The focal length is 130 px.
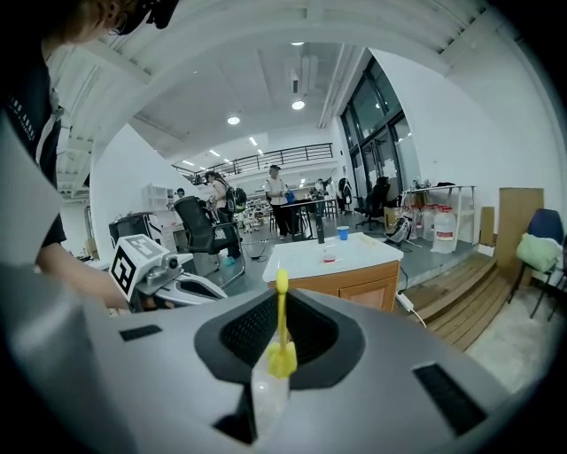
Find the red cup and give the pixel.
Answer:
[329,259]

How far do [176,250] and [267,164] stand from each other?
5675 mm

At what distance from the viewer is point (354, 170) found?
511.0cm

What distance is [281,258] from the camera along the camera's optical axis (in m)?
0.71

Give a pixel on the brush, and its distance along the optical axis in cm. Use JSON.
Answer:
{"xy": [281, 328], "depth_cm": 10.0}

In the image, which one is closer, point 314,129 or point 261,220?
point 261,220

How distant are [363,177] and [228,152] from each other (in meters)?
7.09

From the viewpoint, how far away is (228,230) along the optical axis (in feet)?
6.76

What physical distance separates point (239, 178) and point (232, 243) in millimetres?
5932

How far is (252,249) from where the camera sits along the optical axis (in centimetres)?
260.6

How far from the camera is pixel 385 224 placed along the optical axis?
229.3 cm

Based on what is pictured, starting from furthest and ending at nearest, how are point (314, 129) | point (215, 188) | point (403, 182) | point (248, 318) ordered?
point (314, 129) > point (403, 182) > point (215, 188) > point (248, 318)

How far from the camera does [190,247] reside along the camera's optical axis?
1347 mm

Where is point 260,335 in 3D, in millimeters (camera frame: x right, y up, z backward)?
(-17, -80, -79)

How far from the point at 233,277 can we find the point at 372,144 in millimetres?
5081

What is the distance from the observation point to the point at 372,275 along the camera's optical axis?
48.0 cm

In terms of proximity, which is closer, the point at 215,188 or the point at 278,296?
the point at 278,296

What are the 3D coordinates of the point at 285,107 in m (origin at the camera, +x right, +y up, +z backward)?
(0.103, 5.598, -5.242)

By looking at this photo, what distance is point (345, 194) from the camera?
513.3cm
